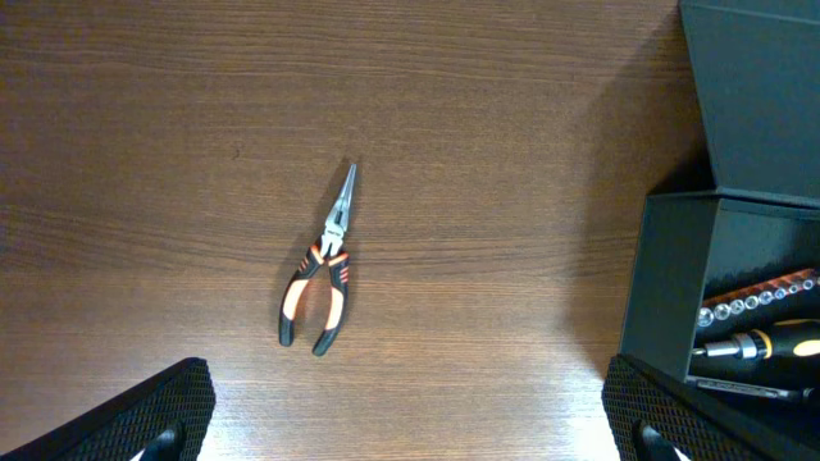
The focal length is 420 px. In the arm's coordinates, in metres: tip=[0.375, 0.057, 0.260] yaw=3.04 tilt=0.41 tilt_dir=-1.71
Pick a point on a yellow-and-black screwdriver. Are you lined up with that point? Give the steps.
Yellow-and-black screwdriver: pixel (789, 338)
Where the gripper would land: (404, 254)
Gap right in the picture ≈ 0.331 m
Gap up in the picture ≈ -0.068 m
Picture right, in the arm's axes = (cos(yaw), sin(yaw)) = (cos(3.04), sin(3.04)) = (-0.995, 0.101)
Picture up, in the arm's axes = (-sin(yaw), cos(yaw)) = (-0.101, -0.995)
Move = gap right × picture right + gap up × picture up = 0.331 × (-0.995, 0.101) + (-0.068) × (-0.101, -0.995) = (-0.322, 0.101) m
Target = tip + move = (0.375, 0.057) + (-0.322, 0.101) = (0.053, 0.158) m
Length of the move = √((-0.322)² + 0.101²) = 0.337 m
Lined up (within 0.02 m)? 0.337 ≥ 0.02, so no
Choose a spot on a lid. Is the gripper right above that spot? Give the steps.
Lid: pixel (752, 37)
Where the gripper would land: (404, 254)
Gap right in the picture ≈ 0.292 m
Gap up in the picture ≈ 0.187 m
Picture right, in the arm's axes = (cos(yaw), sin(yaw)) = (cos(3.04), sin(3.04)) = (-0.995, 0.101)
Picture up, in the arm's axes = (-sin(yaw), cos(yaw)) = (-0.101, -0.995)
Move = gap right × picture right + gap up × picture up = 0.292 × (-0.995, 0.101) + 0.187 × (-0.101, -0.995) = (-0.309, -0.157) m
Target = tip + move = (0.375, 0.057) + (-0.309, -0.157) = (0.066, -0.100) m
Length of the move = √((-0.309)² + (-0.157)²) = 0.347 m
Lined up (within 0.02 m)? 0.347 ≥ 0.02, so no
